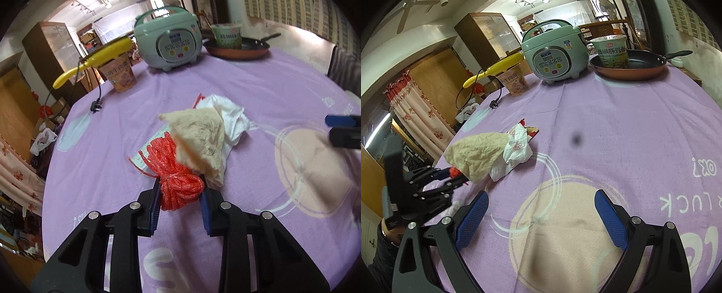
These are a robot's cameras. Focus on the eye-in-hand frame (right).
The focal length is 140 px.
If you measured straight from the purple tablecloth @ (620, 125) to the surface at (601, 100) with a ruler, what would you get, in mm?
95

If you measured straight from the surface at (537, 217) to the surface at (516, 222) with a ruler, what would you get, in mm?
33

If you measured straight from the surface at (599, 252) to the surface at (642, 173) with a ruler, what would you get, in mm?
105

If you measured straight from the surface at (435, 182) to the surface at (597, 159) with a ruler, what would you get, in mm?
491

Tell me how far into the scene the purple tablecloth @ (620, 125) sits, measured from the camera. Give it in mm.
198

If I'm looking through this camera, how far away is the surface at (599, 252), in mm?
106

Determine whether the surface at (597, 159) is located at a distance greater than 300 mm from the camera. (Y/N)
N

